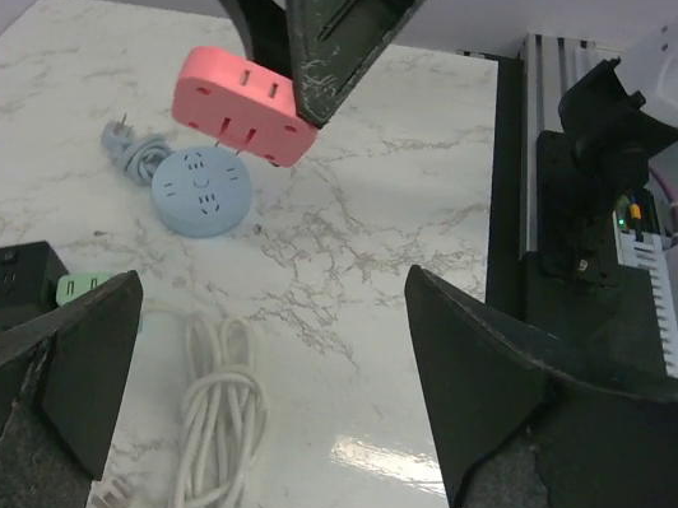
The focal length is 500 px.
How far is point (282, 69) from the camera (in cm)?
27.6
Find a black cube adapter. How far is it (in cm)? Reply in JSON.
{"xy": [10, 289], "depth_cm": 37.2}
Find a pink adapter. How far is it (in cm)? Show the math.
Location: (228, 97)
Edge pixels: (180, 76), (315, 138)
Span in pixels = sqrt((315 - 180)^2 + (138 - 76)^2) = 149 px
Real span: about 6.4 cm
Depth = focal length * real span / span in pixels = 500 * 6.4 / 149 = 21.5 cm
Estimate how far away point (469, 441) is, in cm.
10.1
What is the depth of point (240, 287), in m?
0.47
